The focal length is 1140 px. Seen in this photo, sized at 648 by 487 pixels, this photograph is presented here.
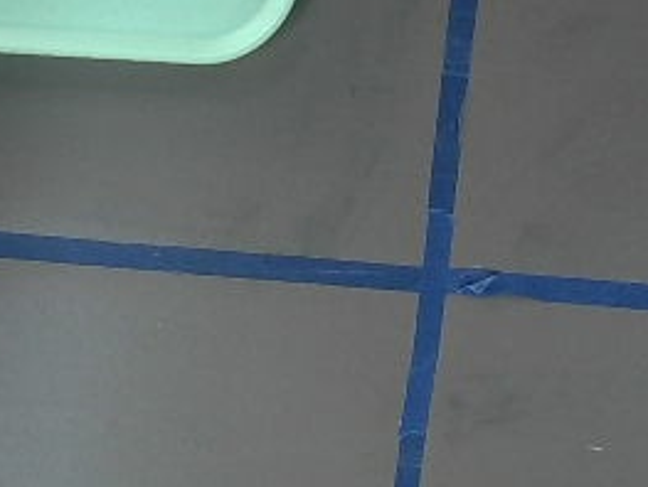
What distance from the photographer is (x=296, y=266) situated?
0.434 m

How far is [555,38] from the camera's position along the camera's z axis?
1.401 ft

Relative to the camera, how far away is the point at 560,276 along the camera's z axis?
440mm

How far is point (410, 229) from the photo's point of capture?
43.4 cm

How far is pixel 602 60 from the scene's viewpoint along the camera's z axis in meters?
0.429

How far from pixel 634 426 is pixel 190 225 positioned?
0.190 metres

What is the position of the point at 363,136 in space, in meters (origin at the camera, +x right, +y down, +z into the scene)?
(0.014, -0.039, 0.429)

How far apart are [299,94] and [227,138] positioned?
3.1cm

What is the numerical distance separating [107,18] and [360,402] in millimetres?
171

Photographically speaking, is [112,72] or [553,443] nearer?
[112,72]

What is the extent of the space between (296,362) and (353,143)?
0.281 feet

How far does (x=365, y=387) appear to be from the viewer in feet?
1.451

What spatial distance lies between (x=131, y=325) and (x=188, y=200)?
53 millimetres

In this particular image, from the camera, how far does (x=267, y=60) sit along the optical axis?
42.3 cm

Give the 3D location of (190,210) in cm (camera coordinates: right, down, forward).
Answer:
(-5.0, -1.2, 43.0)

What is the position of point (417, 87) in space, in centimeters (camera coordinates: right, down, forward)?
(3.4, -5.6, 42.7)

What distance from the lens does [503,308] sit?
0.440 metres

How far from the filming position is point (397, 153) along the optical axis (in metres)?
0.430

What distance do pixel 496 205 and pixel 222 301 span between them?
10.9cm
